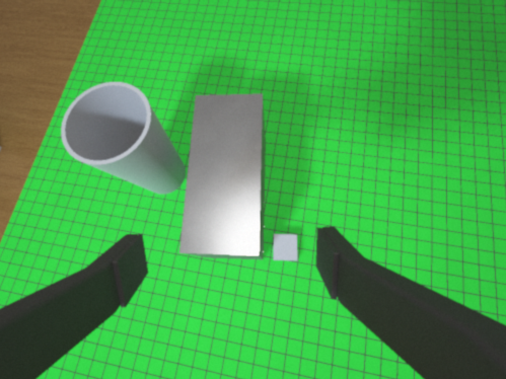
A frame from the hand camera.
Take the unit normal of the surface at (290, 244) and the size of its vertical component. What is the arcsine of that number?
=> About 90°
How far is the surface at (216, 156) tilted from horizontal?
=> About 0°
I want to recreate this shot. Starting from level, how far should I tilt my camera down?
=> About 73°
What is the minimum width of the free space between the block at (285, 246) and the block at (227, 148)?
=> About 1.0 centimeters
